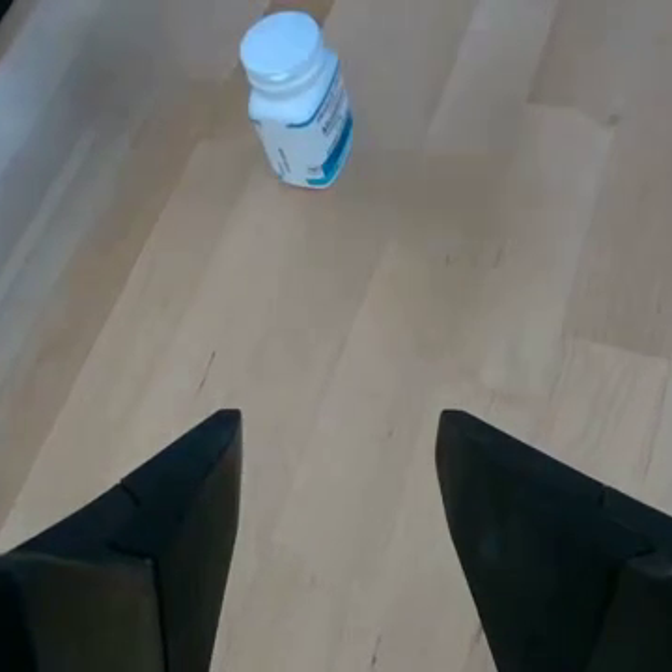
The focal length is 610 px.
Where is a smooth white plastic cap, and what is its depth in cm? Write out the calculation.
Location: (284, 40)
Endpoints: (243, 65), (319, 34)
Span in pixels = sqrt((319 - 243)**2 + (65 - 34)**2) = 82 px
True span ~ 4.0 cm
Distance from the camera = focal length * true span / span in pixels = 610 * 4.0 / 82 = 29.8 cm
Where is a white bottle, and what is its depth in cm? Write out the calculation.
Location: (301, 112)
Endpoints: (249, 112), (343, 90)
Span in pixels = sqrt((343 - 249)**2 + (112 - 90)**2) = 97 px
True span ~ 5.3 cm
Distance from the camera = focal length * true span / span in pixels = 610 * 5.3 / 97 = 33.3 cm
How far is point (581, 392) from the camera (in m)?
0.267
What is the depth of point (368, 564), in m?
0.264
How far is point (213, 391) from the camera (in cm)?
31.8
